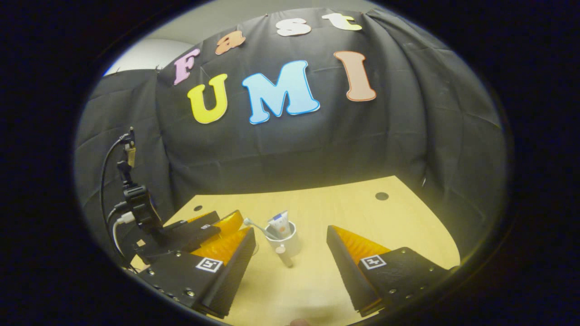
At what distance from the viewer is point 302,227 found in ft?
1.293

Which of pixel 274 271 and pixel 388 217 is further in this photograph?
pixel 388 217

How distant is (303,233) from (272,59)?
867mm

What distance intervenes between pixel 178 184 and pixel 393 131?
4.680 ft

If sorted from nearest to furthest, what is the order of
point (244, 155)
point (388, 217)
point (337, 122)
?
point (388, 217), point (337, 122), point (244, 155)

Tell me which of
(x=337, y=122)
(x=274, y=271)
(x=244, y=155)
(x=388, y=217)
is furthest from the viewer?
(x=244, y=155)

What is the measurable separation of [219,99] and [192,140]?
0.329 meters

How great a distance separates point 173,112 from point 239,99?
0.573 metres

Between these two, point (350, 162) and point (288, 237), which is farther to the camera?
point (350, 162)

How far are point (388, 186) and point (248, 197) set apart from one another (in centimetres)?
59.1

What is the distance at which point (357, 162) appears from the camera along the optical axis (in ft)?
2.052

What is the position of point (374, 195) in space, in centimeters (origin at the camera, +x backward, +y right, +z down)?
(-45.1, 29.6, 11.5)

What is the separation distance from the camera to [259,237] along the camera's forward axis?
380 mm

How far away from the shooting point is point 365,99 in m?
0.513

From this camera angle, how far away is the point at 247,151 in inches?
27.99

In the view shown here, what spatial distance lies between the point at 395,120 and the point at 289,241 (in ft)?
2.273

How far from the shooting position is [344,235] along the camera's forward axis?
115mm

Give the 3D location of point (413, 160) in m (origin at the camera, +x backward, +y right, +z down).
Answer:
(-0.550, 0.629, -0.035)

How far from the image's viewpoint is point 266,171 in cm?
72.1

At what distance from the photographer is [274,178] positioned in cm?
72.4

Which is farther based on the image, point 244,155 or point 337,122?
point 244,155

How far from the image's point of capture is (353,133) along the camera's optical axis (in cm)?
58.4

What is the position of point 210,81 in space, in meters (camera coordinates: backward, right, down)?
(-0.639, -0.495, -0.593)
